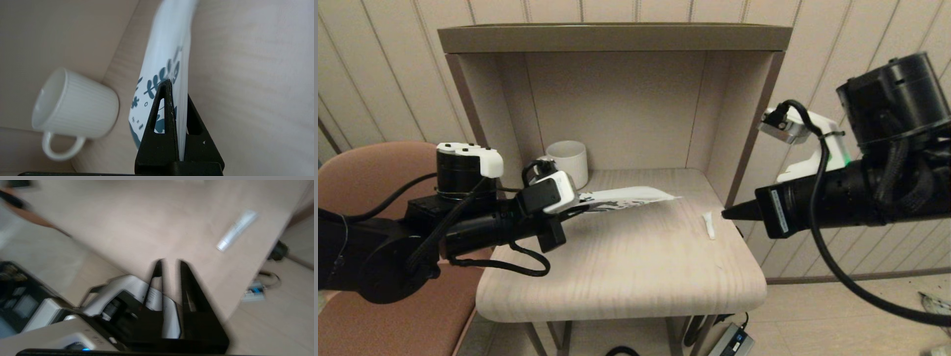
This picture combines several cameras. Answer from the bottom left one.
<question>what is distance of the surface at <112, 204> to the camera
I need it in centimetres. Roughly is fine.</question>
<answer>29</answer>
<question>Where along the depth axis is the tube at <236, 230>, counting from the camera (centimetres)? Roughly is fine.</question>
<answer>23</answer>
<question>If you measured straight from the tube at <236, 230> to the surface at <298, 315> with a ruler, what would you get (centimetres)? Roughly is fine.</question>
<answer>91</answer>
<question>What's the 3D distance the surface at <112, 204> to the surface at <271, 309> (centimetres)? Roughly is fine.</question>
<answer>101</answer>
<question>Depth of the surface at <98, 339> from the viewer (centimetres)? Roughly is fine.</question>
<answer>42</answer>
